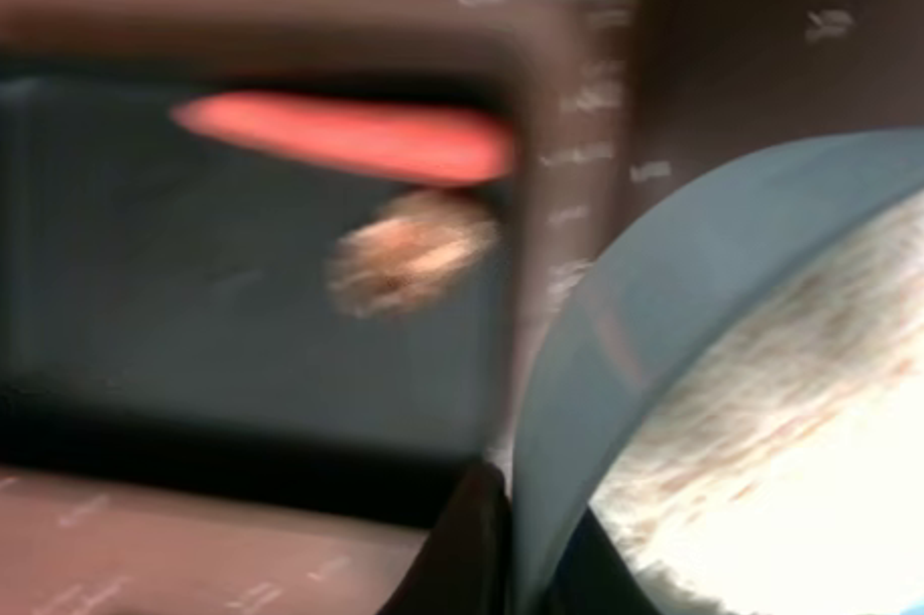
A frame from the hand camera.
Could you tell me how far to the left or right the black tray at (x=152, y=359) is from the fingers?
About 17.6 centimetres left, I think.
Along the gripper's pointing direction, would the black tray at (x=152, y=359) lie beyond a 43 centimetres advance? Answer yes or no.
No
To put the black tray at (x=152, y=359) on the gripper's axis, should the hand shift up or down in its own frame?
Shift down.
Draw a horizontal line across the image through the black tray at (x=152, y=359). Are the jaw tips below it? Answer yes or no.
Yes.
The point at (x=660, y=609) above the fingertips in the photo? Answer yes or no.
No.
